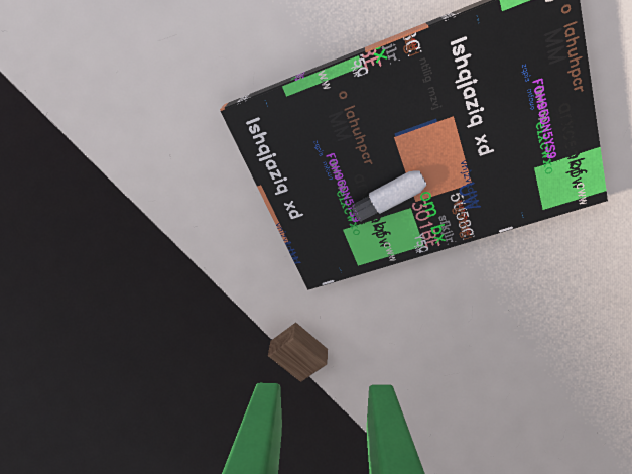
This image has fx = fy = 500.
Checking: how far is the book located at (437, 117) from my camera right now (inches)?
Depth: 12.8 in.
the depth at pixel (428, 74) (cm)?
31.3 cm from the camera.
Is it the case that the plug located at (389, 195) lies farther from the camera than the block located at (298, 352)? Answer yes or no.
No
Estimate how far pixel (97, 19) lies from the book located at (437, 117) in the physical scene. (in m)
roughly 0.227 m
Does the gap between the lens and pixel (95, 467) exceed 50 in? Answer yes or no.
No
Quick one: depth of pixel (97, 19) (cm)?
Roughly 32.1 cm.
